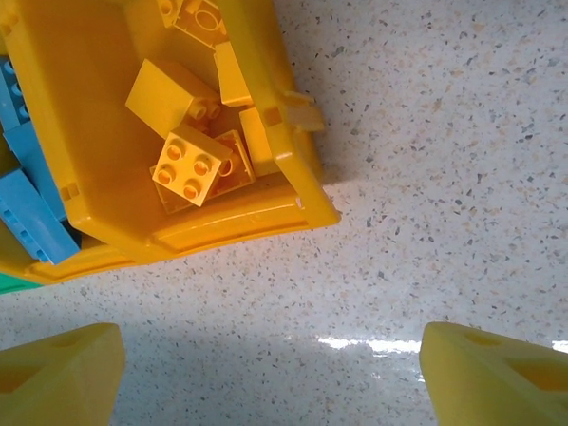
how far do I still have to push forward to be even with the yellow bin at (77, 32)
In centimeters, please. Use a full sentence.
Moving straight along its axis, the tool tip reaches the level of the yellow bin at (77, 32) after 15.7 cm.
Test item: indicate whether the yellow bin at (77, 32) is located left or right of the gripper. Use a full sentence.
To reach the yellow bin at (77, 32), the hand has to go left.
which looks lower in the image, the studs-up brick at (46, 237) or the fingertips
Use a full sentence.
In the image, the fingertips appear lower than the studs-up brick at (46, 237).
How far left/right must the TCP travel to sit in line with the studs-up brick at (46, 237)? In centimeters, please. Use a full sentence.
The sideways correction needed to align the end effector with the studs-up brick at (46, 237) is 14.2 cm left.
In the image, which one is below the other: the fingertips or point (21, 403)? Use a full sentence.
Point (21, 403) appears below the fingertips in the image.
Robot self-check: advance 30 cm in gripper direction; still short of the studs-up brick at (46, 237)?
No.
